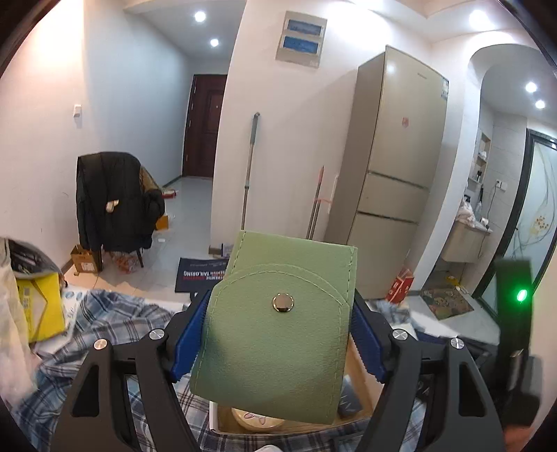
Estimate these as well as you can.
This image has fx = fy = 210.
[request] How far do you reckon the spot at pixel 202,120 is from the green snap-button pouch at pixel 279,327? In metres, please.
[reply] Around 4.330 m
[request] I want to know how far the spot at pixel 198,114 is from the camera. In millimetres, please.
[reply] Around 3440 mm
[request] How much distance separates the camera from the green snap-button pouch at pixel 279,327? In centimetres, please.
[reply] Around 9.0 cm
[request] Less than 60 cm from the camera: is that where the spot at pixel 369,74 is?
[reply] No
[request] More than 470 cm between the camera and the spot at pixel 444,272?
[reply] No
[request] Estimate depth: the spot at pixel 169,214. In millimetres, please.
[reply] Around 2371 mm
